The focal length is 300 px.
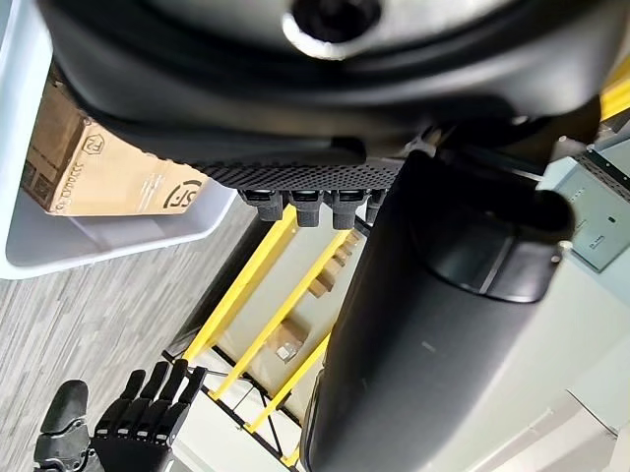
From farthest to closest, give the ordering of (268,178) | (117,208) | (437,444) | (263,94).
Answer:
(117,208) > (268,178) > (437,444) > (263,94)

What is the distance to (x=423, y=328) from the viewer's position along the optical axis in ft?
0.188

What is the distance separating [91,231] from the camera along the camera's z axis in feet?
1.519

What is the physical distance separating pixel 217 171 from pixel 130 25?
4.8 cm

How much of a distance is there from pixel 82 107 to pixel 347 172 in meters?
0.058

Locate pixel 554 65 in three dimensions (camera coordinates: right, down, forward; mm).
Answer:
(29, -24, 38)

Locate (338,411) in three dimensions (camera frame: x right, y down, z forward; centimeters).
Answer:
(0.2, 4.1, 7.6)

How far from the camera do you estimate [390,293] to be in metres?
0.060

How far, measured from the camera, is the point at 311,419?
93mm

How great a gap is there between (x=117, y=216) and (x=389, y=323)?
60.2 centimetres

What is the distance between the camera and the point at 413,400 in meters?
0.064

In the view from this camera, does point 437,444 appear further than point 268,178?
No

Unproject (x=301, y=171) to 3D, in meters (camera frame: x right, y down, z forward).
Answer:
(-0.008, -0.023, 0.086)

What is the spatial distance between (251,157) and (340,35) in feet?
0.090

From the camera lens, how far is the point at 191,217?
25.98 inches

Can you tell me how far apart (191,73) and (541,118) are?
0.176 ft

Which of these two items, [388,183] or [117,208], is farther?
[117,208]

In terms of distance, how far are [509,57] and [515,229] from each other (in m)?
0.024

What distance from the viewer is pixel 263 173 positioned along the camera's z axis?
88 millimetres

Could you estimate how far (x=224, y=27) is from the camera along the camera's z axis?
0.037 m

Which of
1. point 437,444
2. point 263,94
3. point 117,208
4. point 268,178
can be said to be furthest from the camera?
point 117,208

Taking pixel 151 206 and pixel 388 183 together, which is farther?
pixel 151 206

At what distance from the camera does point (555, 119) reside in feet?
0.154
